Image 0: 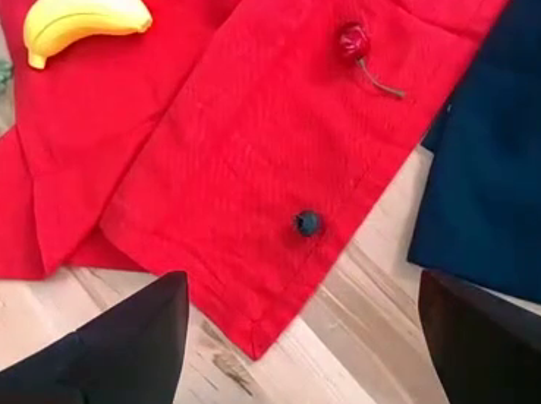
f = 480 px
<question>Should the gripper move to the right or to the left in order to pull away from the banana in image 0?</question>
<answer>Right.</answer>
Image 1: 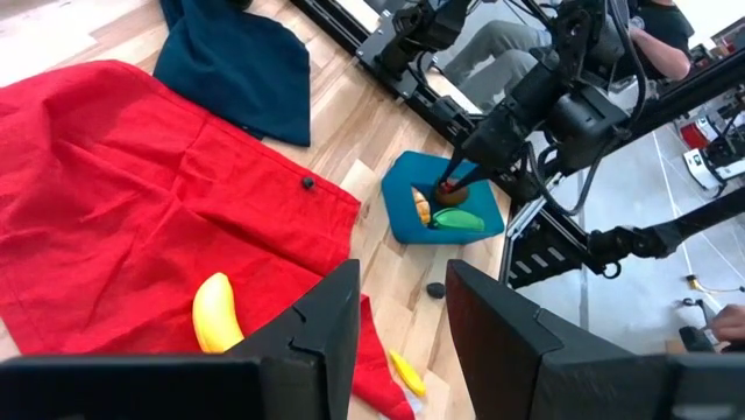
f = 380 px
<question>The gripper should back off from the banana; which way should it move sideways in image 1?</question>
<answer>Right.</answer>
